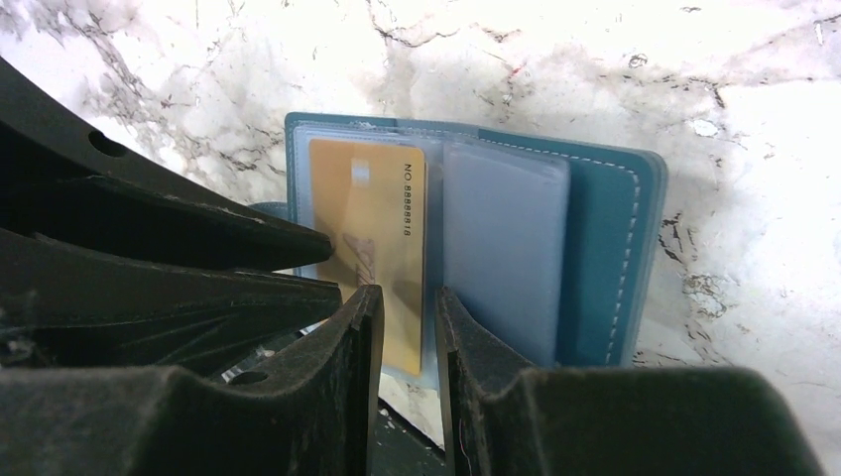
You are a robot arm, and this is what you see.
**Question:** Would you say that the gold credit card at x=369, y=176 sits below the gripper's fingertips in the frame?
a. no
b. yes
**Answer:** a.

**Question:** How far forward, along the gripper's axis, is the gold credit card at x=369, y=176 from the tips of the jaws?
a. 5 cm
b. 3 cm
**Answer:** b.

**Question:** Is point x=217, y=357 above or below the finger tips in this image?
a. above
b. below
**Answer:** b.

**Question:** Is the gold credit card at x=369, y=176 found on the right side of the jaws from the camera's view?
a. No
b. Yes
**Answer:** a.

